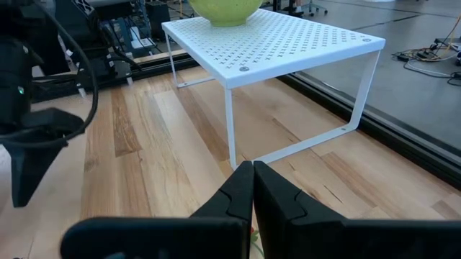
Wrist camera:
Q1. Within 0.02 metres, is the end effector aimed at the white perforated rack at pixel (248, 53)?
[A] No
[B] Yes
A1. [A] No

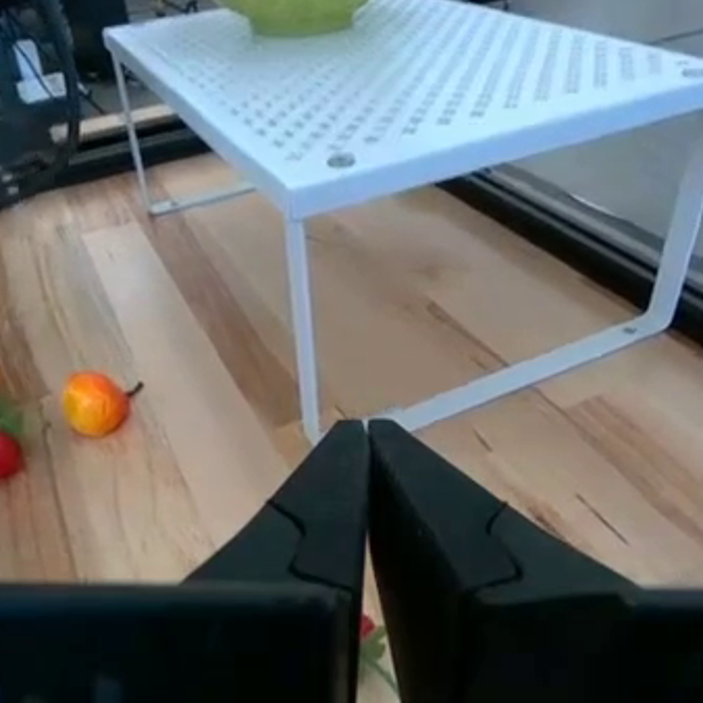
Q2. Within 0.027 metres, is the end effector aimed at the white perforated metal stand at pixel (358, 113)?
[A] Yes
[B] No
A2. [B] No

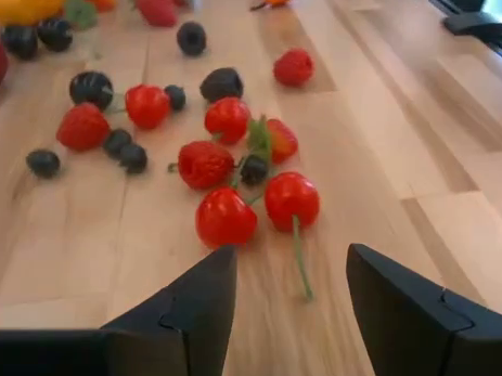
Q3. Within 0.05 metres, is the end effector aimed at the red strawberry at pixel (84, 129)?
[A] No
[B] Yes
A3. [A] No

